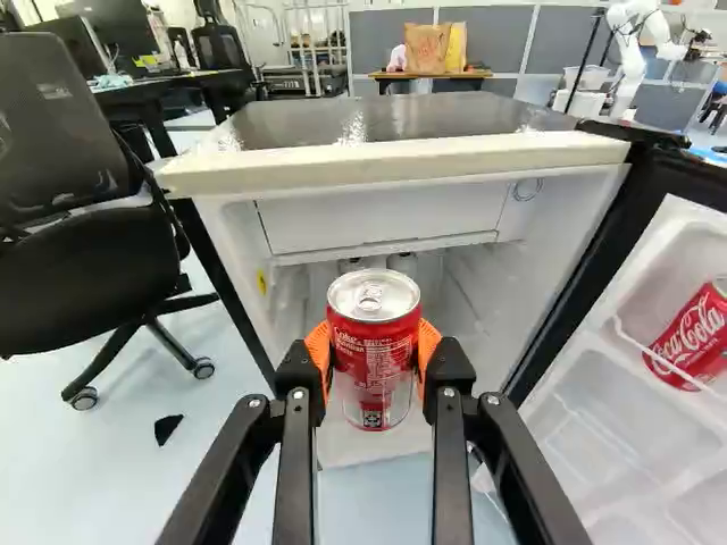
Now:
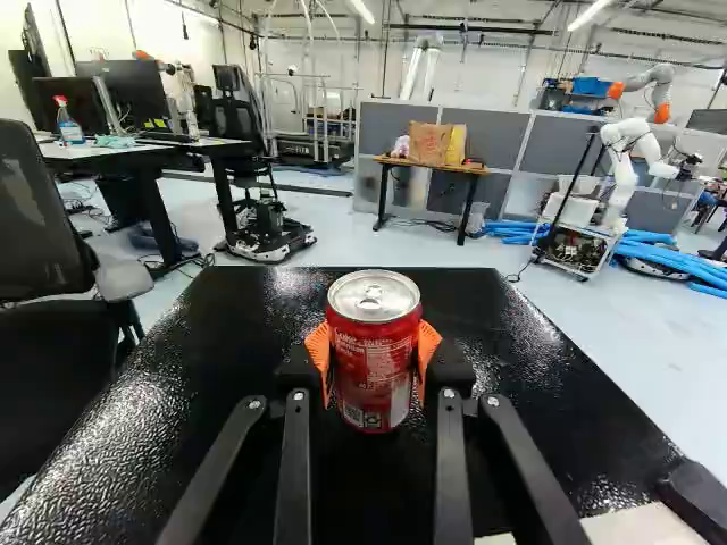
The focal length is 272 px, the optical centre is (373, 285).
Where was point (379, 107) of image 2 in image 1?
[369, 15]
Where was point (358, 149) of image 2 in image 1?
[351, 69]
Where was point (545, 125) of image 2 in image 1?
[550, 16]
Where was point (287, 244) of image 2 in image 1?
hidden
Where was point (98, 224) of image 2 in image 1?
hidden
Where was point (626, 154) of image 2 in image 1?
[634, 38]
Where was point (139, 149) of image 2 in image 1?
[139, 84]
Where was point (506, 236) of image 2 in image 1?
hidden
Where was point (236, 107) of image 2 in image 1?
[221, 34]
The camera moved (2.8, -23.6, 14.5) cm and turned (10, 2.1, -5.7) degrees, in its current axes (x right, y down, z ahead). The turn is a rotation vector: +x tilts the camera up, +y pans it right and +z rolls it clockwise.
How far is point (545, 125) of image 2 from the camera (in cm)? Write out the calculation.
Same point in image 1: (550, 16)
Lens distortion: too large to triangulate
Depth by eye ≈ 249.9 cm
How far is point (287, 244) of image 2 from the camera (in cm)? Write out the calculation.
Same point in image 1: hidden, so can't triangulate
Depth by eye ≈ 210.1 cm
